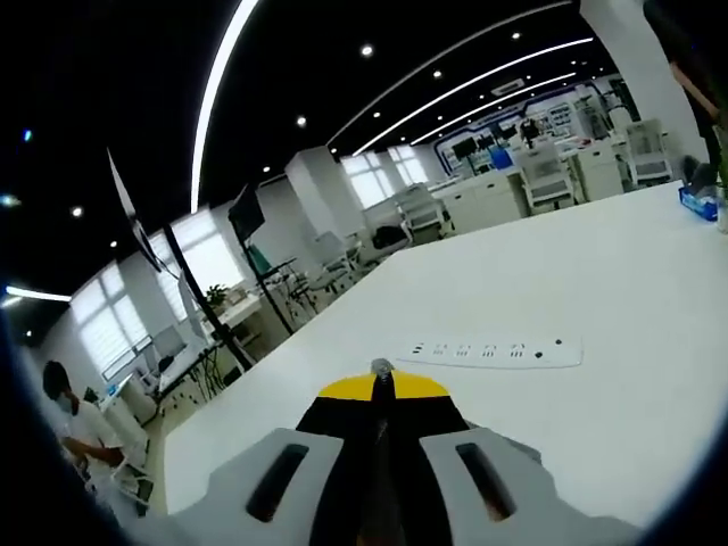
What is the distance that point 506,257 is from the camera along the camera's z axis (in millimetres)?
529

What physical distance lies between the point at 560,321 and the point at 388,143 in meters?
6.618

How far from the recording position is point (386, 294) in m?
0.694

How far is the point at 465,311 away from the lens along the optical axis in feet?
1.392

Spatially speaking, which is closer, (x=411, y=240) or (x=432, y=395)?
(x=432, y=395)

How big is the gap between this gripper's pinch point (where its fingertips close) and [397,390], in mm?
39

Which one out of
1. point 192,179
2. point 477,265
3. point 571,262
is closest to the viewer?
point 571,262

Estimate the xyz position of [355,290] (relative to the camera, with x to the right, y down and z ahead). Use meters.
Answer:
(-0.077, 0.092, 0.870)

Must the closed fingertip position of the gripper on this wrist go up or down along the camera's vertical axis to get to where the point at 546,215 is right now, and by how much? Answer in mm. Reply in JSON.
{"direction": "up", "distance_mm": 214}

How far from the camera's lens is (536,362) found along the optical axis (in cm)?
23.3

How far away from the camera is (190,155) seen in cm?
244.3

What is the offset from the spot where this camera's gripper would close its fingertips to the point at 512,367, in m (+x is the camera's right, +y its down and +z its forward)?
(0.159, 0.074, 0.121)

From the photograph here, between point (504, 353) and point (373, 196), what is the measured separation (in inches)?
232.51

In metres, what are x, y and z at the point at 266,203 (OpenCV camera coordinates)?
(-2.420, -1.367, 4.794)

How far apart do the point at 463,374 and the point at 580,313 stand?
195 mm

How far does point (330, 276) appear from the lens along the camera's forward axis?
3.127 metres

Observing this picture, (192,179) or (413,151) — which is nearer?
(192,179)

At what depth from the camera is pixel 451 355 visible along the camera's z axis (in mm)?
335

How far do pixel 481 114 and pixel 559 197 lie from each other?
490.8 centimetres

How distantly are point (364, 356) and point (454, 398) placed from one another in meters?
0.223

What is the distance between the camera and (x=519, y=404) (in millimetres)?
196

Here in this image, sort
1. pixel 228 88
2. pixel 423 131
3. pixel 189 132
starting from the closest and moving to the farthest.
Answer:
pixel 228 88
pixel 189 132
pixel 423 131

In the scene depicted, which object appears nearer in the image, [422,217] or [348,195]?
[422,217]

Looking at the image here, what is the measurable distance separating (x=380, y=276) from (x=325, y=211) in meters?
3.758

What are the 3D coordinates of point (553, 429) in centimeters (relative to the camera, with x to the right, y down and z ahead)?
(17.0, 15.8, 14.3)

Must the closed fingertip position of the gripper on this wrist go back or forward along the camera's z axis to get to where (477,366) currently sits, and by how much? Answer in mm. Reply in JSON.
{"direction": "forward", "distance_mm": 158}

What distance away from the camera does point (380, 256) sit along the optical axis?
270.1cm
